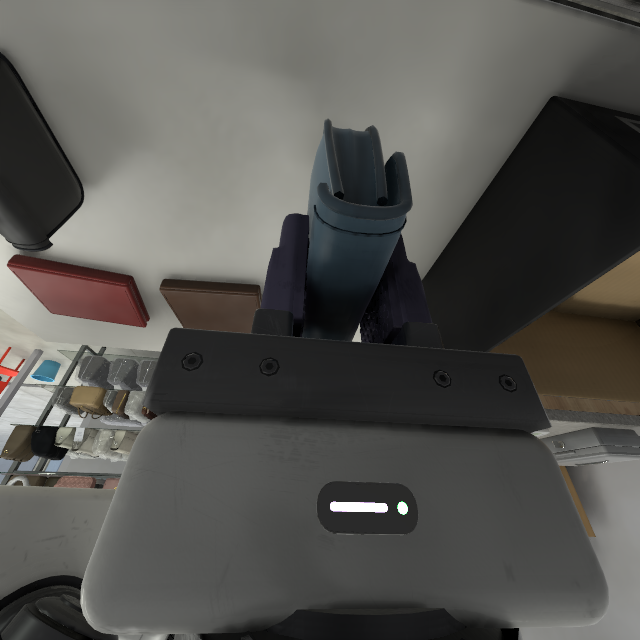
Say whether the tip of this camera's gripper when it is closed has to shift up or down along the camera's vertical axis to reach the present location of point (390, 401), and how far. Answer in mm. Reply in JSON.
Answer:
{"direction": "down", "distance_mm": 51}

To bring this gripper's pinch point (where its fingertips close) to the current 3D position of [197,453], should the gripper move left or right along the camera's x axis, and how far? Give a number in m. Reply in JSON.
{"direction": "left", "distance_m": 0.031}

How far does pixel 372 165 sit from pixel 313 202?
23 millimetres

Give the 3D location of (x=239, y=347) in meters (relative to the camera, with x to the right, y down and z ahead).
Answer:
(-0.020, 0.007, 0.066)

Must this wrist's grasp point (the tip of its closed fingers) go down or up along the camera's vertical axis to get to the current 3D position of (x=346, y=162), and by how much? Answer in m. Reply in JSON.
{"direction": "up", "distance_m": 0.022}

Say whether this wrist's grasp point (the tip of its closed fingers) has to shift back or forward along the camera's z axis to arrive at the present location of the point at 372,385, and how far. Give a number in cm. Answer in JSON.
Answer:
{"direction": "back", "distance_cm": 6.3}

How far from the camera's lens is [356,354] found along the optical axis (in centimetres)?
6.8

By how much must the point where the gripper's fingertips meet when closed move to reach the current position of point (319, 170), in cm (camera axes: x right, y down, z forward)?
(-0.8, -2.0, -3.5)

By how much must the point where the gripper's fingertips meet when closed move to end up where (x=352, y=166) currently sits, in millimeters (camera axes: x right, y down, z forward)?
(3, -19, -38)

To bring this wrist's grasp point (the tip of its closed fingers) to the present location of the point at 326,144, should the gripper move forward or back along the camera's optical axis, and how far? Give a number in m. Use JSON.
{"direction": "back", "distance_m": 0.041}

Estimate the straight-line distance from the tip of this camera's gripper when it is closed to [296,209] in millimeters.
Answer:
124

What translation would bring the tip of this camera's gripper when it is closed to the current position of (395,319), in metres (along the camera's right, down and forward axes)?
(0.016, 0.032, -0.042)

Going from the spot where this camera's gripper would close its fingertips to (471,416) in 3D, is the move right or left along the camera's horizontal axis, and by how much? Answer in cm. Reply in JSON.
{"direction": "right", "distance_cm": 2.8}

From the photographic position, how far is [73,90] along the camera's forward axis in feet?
0.543

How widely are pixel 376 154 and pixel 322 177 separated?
0.061ft

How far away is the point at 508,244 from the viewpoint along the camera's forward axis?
0.603 feet

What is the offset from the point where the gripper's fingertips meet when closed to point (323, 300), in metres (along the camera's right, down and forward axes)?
(-0.007, 0.025, -0.034)

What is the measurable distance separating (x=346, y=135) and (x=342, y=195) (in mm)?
43

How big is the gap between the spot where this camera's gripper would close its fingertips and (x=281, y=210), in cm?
12.9

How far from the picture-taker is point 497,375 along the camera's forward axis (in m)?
0.070
